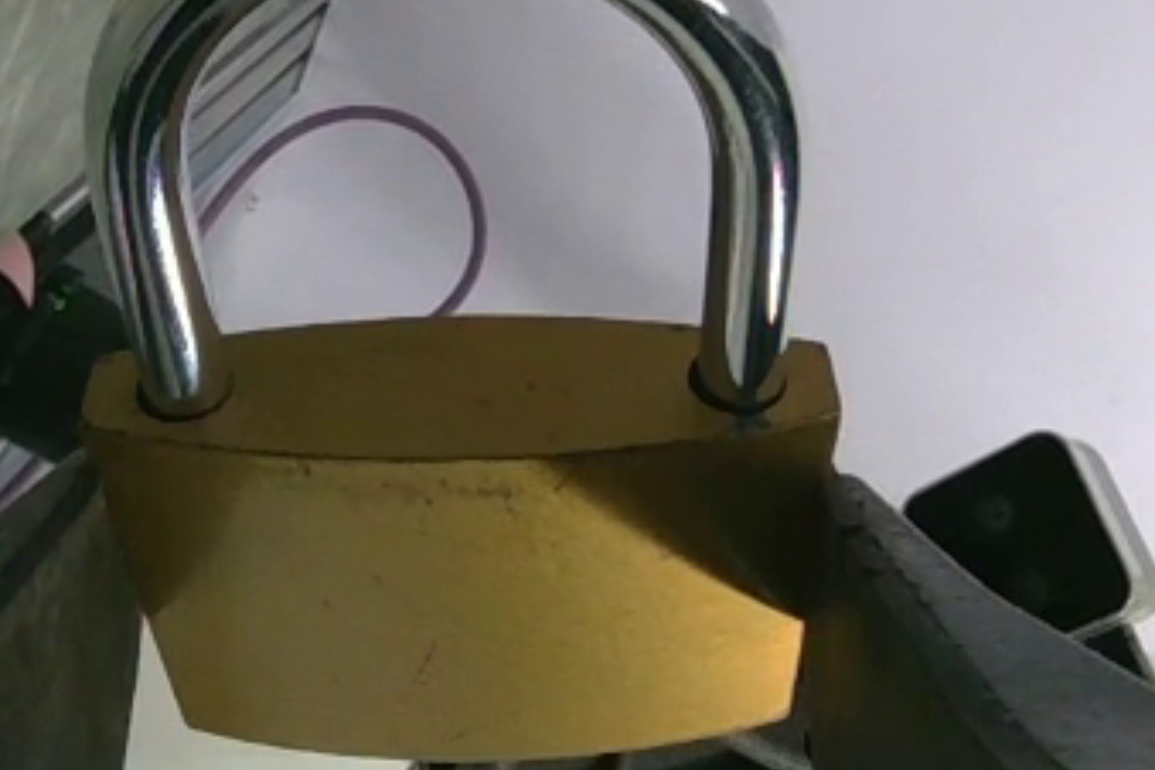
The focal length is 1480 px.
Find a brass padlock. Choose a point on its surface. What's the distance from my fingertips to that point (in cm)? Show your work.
Where the fingertips would meet: at (491, 492), depth ≈ 14.9 cm
Brass padlock: at (468, 522), depth ≈ 11.8 cm
Ahead = object depth - fingertip depth = 11.8 - 14.9 = -3.1 cm
Right of the fingertips ≈ -0.1 cm
Down from the fingertips ≈ -0.1 cm
Distance = √(ahead² + right² + down²) = √((-3.1)² + (-0.1)² + (-0.1)²) = 3.1 cm
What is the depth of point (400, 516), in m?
0.118
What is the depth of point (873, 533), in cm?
12.3
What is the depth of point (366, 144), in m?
0.797
